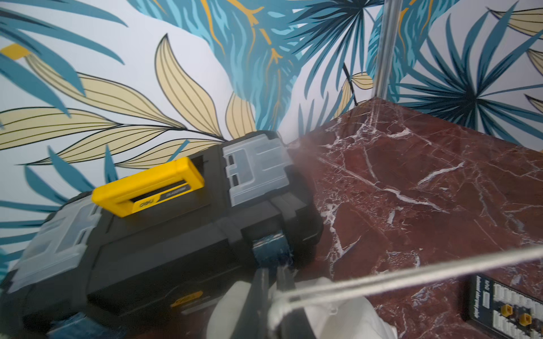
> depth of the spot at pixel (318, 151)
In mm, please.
561
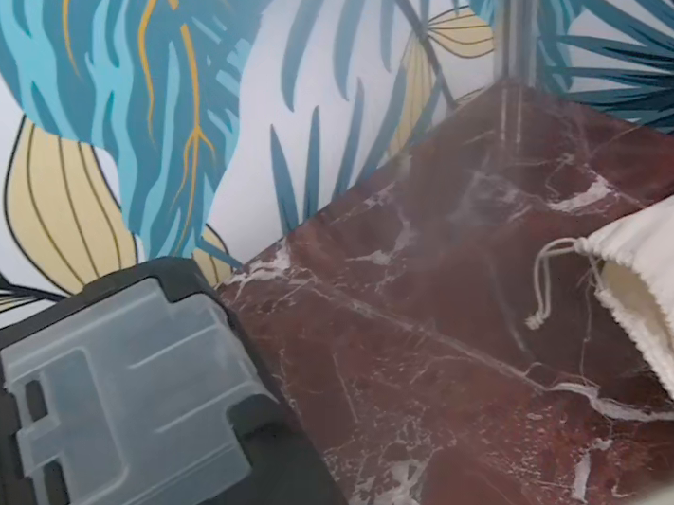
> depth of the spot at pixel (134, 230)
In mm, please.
536
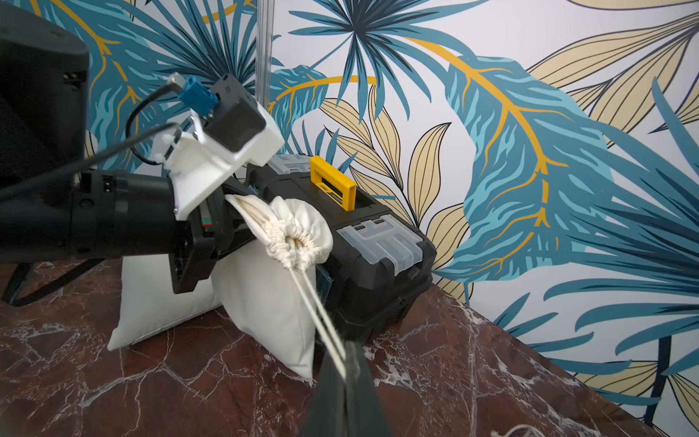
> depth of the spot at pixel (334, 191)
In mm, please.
499
